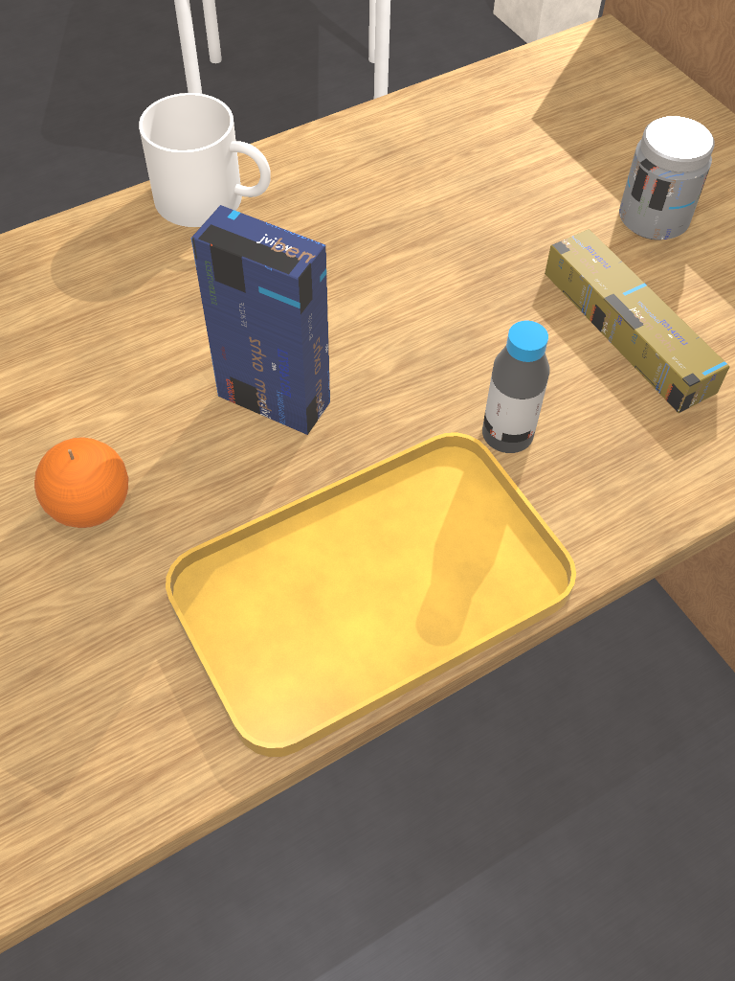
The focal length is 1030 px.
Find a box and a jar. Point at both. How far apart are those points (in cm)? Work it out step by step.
Box: pixel (635, 321), depth ≈ 89.3 cm
Jar: pixel (666, 177), depth ≈ 93.7 cm
Gap across the image ≈ 14.4 cm
Depth gap = 93.7 - 89.3 = 4.4 cm
Distance = √(gap across the image² + depth gap²) = √(14.4² + 4.4²) = 15.1 cm
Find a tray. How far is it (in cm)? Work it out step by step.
Position in the image: (366, 590)
Opposite edges: (204, 671), (528, 500)
Apparent size = √((528 - 204)² + (671 - 500)²) = 366 px
Actual size ≈ 28.3 cm
Distance from the camera = focal length × actual size / apparent size = 1030 × 28.3 / 366 = 79.6 cm
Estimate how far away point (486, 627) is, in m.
0.766
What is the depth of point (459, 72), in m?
1.150
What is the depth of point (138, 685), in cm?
74.1
